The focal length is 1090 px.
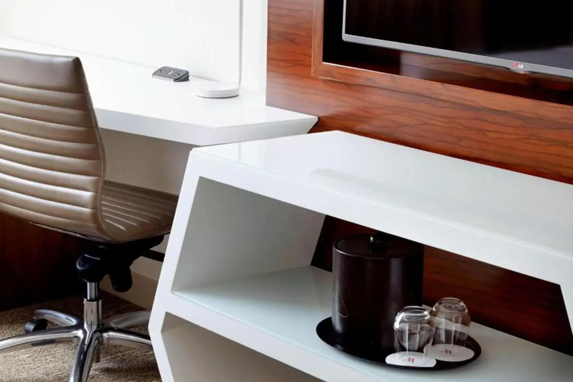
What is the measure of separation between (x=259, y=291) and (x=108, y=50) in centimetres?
126

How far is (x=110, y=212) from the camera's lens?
2517 mm

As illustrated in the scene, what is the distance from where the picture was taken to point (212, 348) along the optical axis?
238 cm

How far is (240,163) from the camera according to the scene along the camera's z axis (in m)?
2.09

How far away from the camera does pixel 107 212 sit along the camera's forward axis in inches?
99.0

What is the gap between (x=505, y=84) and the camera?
216cm

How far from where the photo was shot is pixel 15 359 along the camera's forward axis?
2813 millimetres

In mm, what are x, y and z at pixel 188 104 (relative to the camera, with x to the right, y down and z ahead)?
(-234, -205, 2579)

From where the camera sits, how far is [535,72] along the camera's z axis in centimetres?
203

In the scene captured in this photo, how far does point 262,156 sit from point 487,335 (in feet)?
1.84

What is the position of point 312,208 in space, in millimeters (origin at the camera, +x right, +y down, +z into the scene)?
(46, 32, 1929)

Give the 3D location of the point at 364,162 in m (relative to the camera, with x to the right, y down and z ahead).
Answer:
(0.15, -0.06, 2.12)

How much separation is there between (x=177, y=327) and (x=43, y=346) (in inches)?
28.4

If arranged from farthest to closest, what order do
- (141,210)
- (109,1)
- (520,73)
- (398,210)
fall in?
(109,1), (141,210), (520,73), (398,210)

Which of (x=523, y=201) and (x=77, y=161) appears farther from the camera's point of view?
(x=77, y=161)

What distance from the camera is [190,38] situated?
300cm

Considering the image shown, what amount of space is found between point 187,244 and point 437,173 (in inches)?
21.1

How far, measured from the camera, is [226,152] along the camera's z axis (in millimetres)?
2184

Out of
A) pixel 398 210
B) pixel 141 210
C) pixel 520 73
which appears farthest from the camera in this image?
pixel 141 210

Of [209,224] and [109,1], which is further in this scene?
[109,1]

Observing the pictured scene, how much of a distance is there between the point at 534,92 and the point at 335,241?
0.54 meters

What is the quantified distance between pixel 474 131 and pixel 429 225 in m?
0.43
